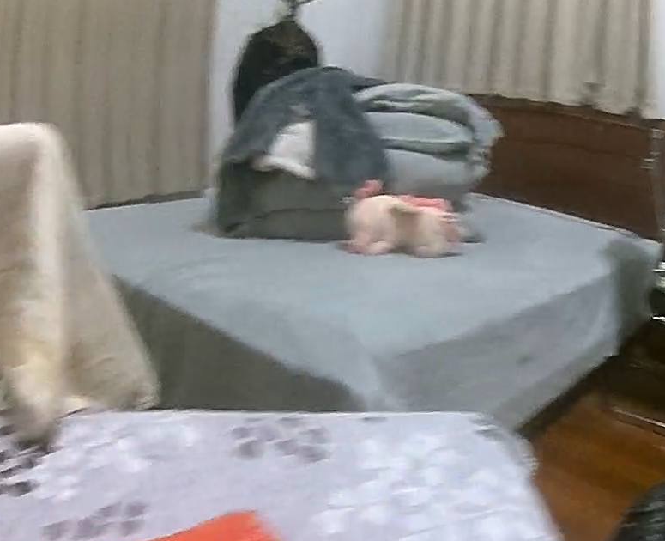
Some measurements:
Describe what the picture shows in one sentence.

A slightly blurry bedroom scene shows a bed with folded bedding and a soft toy on it, curtains behind, and a floral-patterned surface in the foreground.

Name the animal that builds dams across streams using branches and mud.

The beaver

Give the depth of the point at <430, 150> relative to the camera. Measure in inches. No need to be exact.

Looks like 60 in.

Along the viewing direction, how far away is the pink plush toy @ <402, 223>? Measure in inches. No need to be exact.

Roughly 53 in.

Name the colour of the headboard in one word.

Brown

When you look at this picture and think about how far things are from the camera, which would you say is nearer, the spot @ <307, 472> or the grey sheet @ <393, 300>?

Pretty sure it's the spot @ <307, 472>.

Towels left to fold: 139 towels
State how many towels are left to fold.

139 towels

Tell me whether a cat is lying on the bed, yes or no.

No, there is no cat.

